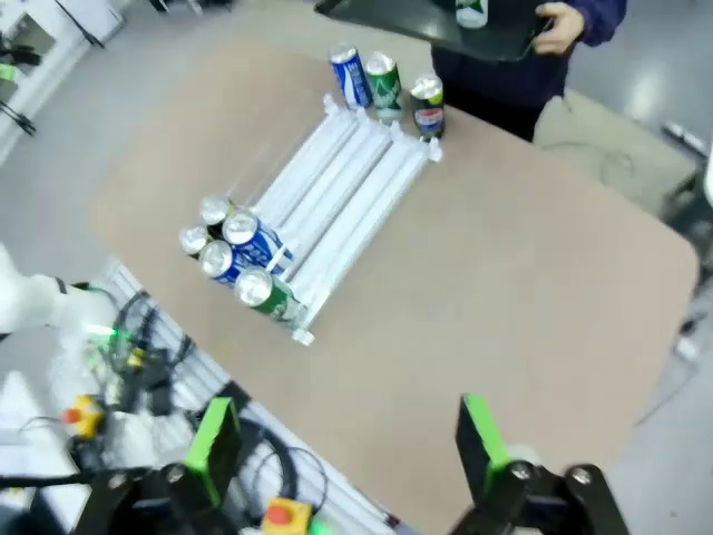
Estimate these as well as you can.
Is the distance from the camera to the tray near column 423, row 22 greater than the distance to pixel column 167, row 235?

No.

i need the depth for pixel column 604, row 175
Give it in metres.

1.474 m.

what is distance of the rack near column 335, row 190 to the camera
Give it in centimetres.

66.4 cm.

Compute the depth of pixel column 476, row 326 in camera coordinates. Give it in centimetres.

55.4 cm.

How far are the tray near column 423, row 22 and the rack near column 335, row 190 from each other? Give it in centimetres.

32.7 cm.

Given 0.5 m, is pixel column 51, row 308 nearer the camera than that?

No.

